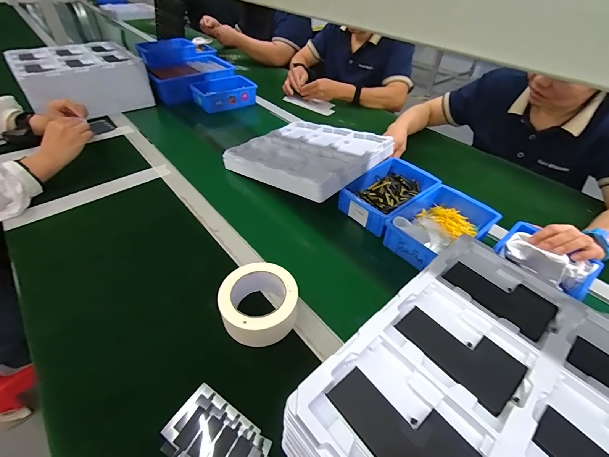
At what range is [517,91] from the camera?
75.6cm

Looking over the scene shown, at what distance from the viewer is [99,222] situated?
60.5 centimetres

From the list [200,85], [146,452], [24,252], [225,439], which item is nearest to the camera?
[225,439]

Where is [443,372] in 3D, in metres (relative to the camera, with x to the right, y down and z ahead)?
(0.126, 0.131, 0.271)

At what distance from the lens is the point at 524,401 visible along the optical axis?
9.97 inches

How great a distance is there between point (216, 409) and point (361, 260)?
0.374m

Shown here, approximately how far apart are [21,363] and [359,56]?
1386mm

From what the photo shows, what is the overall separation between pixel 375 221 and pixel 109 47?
3.833 feet

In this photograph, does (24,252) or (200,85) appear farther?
(200,85)

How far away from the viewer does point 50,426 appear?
16.14 inches

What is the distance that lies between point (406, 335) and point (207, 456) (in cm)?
25.4

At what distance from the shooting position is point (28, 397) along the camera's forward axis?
3.211 ft

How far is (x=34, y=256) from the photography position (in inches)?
20.69

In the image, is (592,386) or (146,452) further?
(146,452)

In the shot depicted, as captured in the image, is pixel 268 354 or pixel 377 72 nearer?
pixel 268 354

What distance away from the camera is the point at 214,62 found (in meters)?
1.113

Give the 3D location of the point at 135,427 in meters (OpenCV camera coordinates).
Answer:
(-0.251, 0.295, 0.443)

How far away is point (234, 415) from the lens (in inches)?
14.08

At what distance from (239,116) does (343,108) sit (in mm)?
368

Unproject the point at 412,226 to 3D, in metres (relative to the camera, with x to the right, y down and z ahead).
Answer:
(0.191, -0.003, 0.527)

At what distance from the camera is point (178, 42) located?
46.47 inches

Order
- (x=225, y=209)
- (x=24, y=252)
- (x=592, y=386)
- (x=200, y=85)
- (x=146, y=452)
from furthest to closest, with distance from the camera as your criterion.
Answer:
(x=200, y=85) → (x=225, y=209) → (x=24, y=252) → (x=146, y=452) → (x=592, y=386)

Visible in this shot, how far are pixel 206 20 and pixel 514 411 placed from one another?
171.3cm
